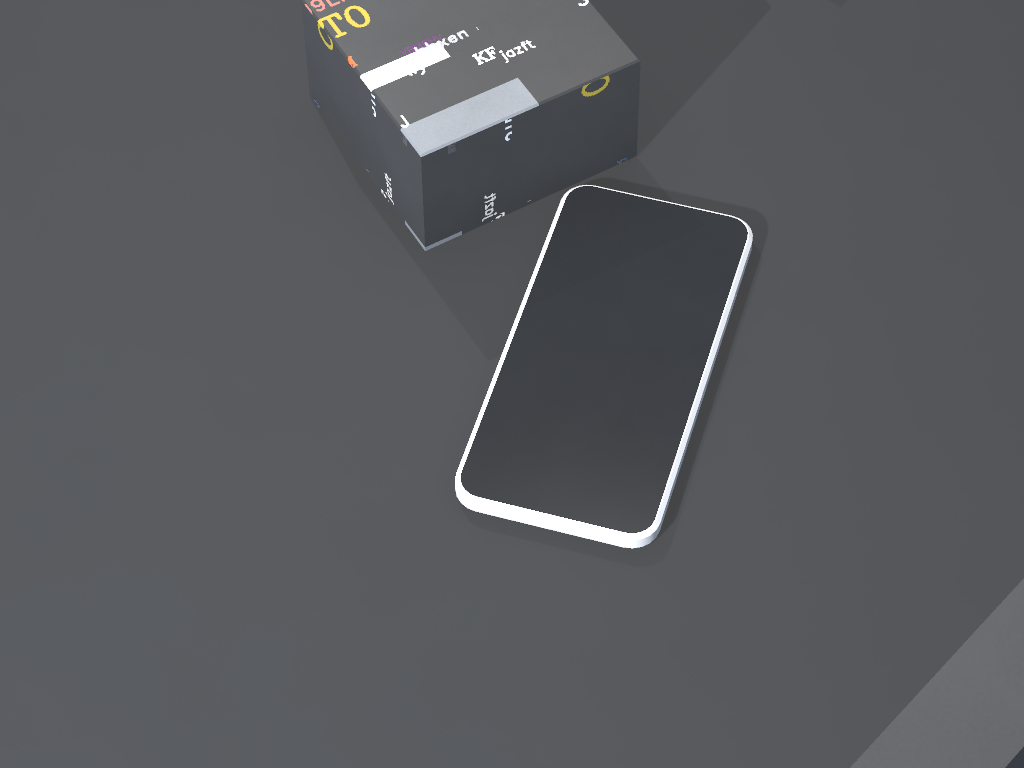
The phone has a width of 0.077 m.
Relative to the camera, the phone sits at a depth of 1.080 m.
By my estimate, the box is 1.097 m from the camera.
